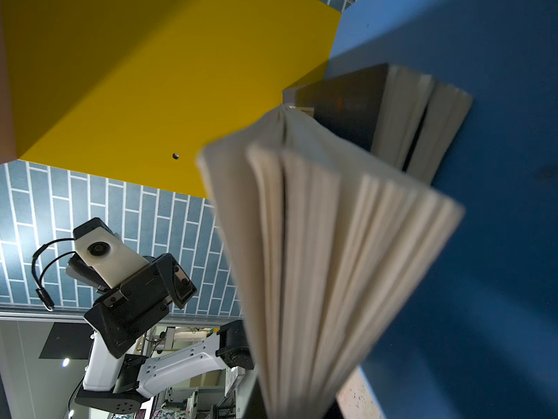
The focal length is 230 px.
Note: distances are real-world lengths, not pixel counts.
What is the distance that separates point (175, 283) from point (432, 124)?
0.313 meters

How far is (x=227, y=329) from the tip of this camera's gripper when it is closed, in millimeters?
493

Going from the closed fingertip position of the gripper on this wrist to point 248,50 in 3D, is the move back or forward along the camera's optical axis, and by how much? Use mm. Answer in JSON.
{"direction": "forward", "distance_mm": 135}

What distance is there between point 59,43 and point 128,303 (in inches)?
10.11

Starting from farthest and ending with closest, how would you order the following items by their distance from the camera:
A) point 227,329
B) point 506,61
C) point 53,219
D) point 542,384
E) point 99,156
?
point 53,219, point 227,329, point 99,156, point 506,61, point 542,384

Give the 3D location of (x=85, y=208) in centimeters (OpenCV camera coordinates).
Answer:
(-52.6, -0.2, 66.5)

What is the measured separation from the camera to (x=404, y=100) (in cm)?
7.9

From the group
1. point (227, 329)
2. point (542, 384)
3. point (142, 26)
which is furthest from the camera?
point (227, 329)

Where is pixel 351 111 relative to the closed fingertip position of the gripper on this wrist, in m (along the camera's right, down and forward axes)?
(0.027, -0.091, 0.003)

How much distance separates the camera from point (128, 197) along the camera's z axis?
675 millimetres

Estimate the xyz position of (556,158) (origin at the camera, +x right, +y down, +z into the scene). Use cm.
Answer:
(7.5, -1.3, 6.1)

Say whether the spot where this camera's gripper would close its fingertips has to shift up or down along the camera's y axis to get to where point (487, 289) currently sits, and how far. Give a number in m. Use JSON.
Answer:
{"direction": "up", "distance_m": 0.030}

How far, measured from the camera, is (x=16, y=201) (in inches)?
24.78

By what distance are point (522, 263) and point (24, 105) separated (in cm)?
33.4

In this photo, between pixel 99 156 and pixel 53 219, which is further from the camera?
pixel 53 219

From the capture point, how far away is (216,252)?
792 millimetres

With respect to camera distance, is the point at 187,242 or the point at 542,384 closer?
the point at 542,384

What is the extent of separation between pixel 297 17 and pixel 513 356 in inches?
10.48

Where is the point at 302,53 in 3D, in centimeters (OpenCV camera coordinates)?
(2.4, -14.2, 23.7)

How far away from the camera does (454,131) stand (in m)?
0.090

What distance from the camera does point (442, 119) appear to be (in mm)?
86

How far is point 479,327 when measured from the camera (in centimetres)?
7.2

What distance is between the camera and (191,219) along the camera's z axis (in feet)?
2.400

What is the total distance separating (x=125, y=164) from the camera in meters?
0.243

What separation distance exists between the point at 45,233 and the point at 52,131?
643 mm

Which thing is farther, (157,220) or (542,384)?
(157,220)
